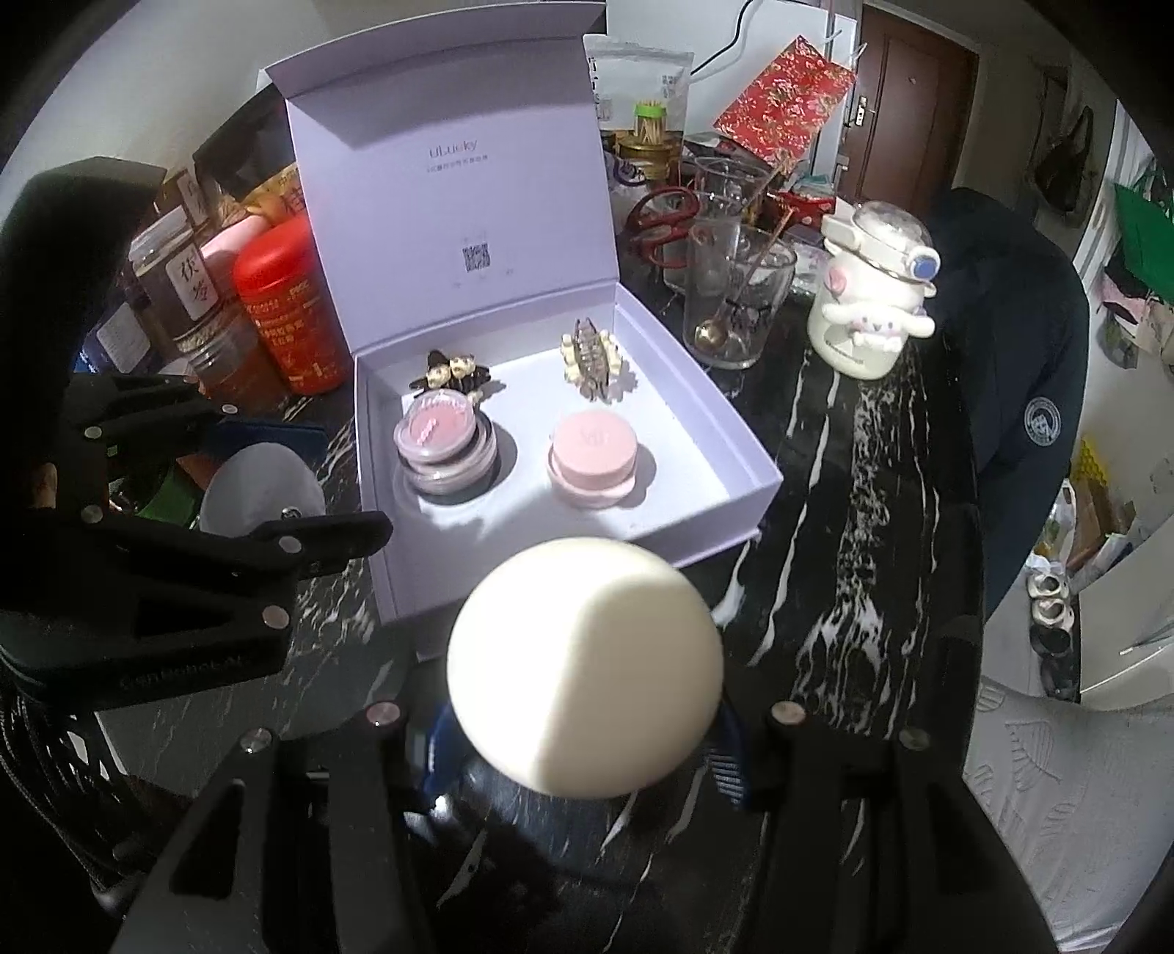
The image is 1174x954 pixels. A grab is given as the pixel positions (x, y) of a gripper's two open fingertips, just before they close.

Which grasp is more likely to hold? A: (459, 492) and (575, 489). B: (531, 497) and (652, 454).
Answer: B

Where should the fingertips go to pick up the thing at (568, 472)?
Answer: [[533, 472], [649, 470]]

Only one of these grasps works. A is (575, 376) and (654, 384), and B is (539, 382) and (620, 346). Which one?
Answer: B

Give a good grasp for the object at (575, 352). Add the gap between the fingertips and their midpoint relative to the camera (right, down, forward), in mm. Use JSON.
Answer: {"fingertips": [[548, 369], [633, 368]], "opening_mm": 66, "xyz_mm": [7, -107, 336]}

